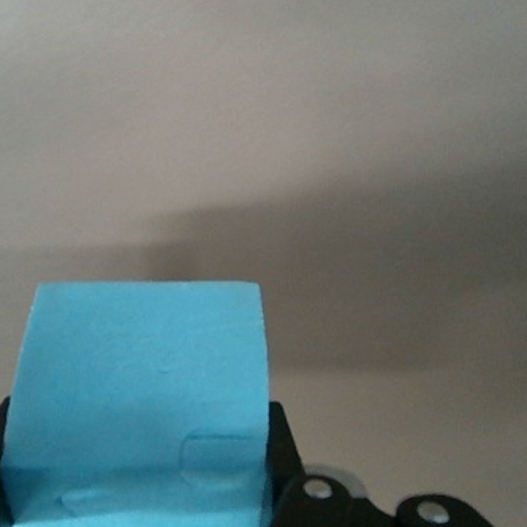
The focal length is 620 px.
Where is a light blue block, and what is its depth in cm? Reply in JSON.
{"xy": [135, 445], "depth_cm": 12.4}
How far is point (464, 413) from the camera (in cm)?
24.8
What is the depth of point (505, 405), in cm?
24.5
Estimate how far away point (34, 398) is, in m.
0.13
